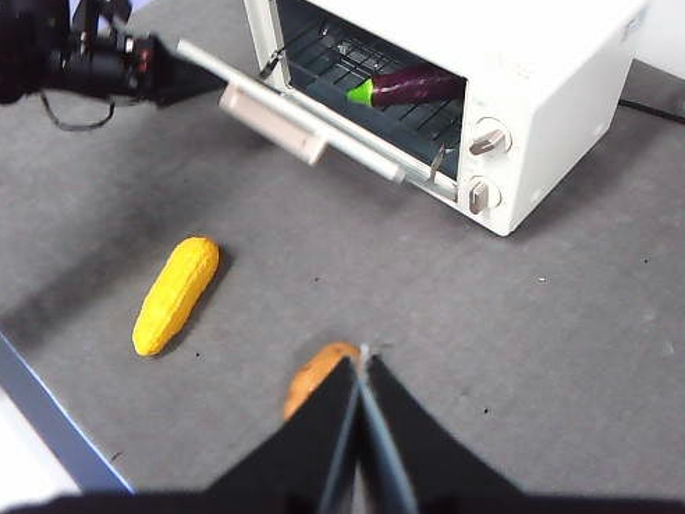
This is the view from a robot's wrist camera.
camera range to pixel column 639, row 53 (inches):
31.8
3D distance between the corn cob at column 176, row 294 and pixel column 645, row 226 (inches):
19.3
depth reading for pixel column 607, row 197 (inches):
27.1
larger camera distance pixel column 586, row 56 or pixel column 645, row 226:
pixel column 645, row 226
